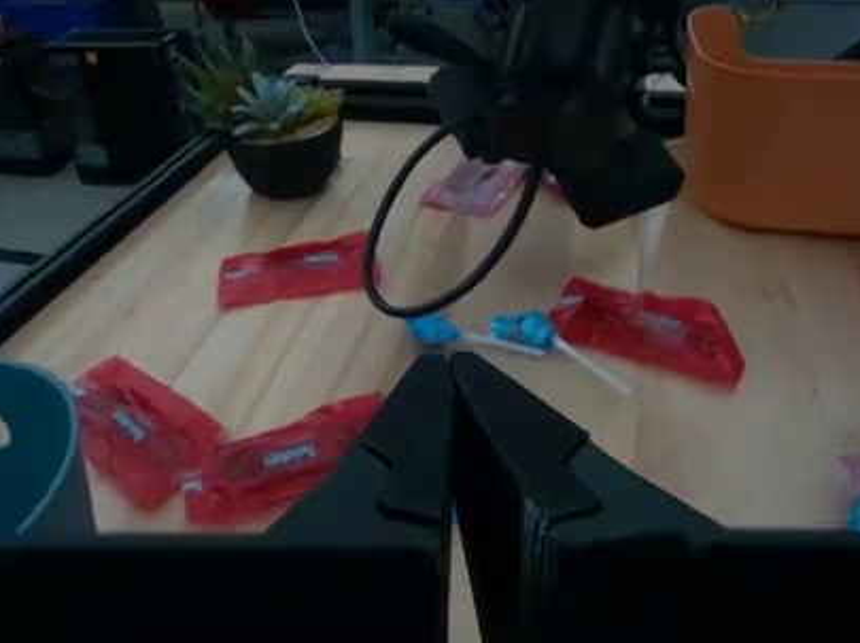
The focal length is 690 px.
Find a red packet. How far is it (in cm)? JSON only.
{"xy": [302, 270], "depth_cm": 48.0}
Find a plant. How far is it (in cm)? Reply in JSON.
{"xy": [224, 68], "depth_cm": 54.9}
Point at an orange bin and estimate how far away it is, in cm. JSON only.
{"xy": [841, 147], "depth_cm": 43.2}
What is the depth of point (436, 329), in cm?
40.2
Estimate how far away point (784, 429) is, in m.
0.337
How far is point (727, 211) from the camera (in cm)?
48.9
